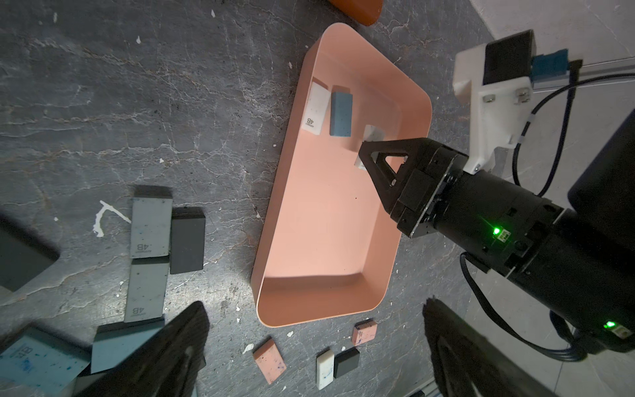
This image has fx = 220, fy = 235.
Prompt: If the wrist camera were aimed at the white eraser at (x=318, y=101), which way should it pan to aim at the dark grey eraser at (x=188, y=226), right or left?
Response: Left

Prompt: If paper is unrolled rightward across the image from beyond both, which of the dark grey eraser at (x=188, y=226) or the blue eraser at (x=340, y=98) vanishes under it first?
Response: The dark grey eraser

